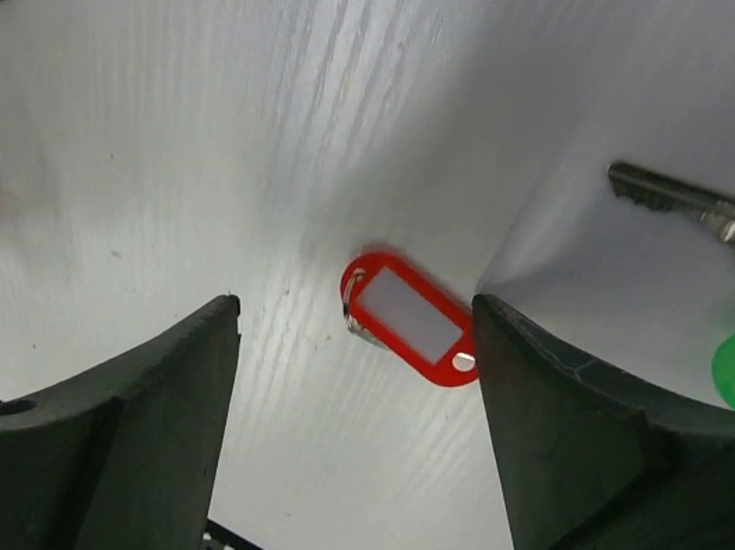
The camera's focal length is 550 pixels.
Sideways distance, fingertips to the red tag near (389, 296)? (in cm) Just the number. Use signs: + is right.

+0.9

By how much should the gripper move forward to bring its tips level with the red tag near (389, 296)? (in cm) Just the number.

0.8

